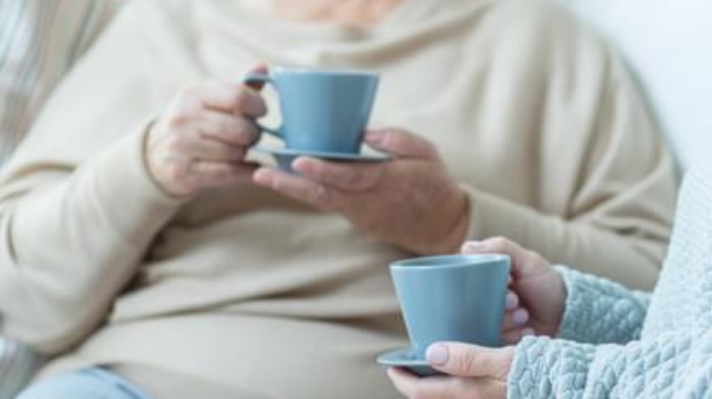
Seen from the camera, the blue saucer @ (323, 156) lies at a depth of 1970 millimeters.
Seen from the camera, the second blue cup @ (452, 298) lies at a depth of 1604 millimeters.
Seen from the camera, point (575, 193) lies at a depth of 2200 millimeters.
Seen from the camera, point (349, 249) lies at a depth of 2106 millimeters.
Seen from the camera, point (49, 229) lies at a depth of 2117 millimeters.
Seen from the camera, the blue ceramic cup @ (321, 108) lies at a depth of 1948 millimeters.
